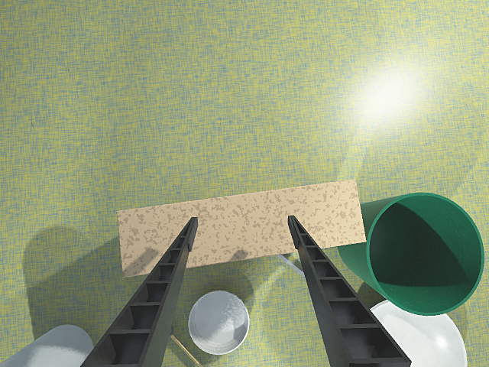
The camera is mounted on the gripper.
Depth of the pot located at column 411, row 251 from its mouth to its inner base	8.1 centimeters
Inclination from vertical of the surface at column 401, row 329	90°
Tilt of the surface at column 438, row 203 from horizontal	86°
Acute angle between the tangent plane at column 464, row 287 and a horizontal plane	86°
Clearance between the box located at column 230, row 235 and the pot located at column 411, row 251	1.8 centimeters
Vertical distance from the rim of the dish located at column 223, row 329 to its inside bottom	1.5 centimeters
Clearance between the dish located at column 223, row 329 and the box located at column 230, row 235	5.0 centimeters
